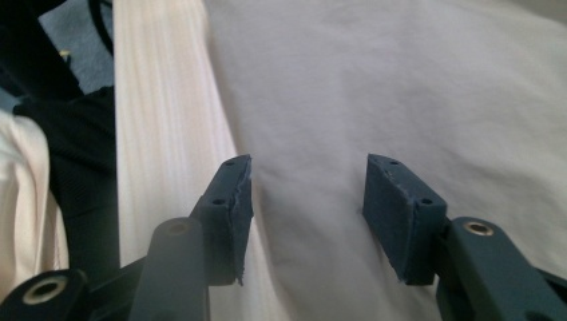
### depth from camera for point (555, 147)
[cm] Just the number.
11

### How far back from the lens is point (290, 242)? [cm] Just the number.
10

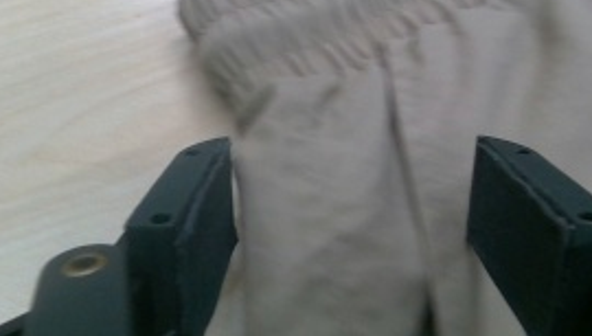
### depth from camera for point (365, 288)
[cm] Just the number.
9

### How far back from the lens is point (66, 207)? [cm] Just the number.
13

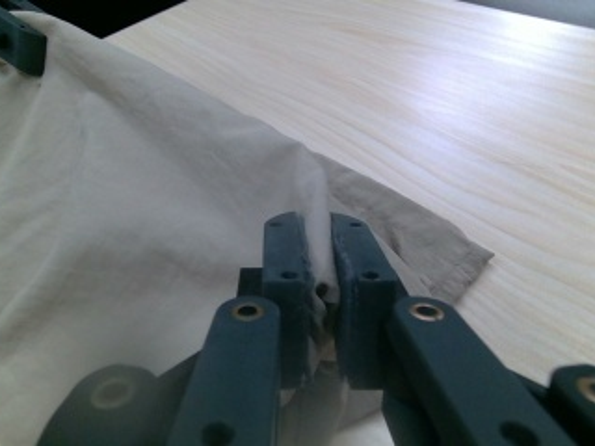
### depth from camera for point (13, 30)
[cm] Just the number.
20

### How far back from the lens is point (413, 300)? [cm] Just the number.
8

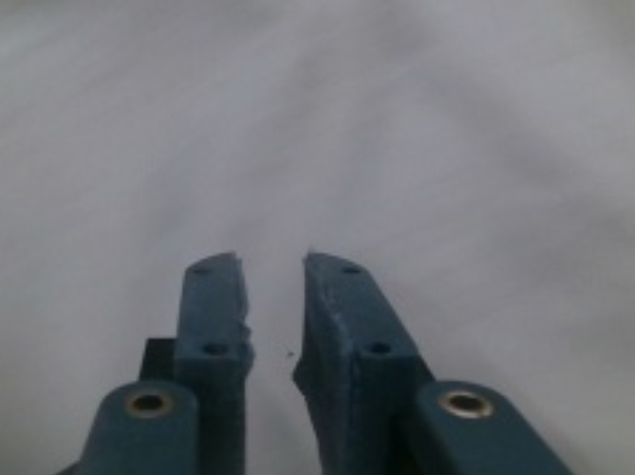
### depth from camera for point (212, 55)
[cm] Just the number.
23

### How far back from the lens is point (138, 140)? [cm] Just the number.
21

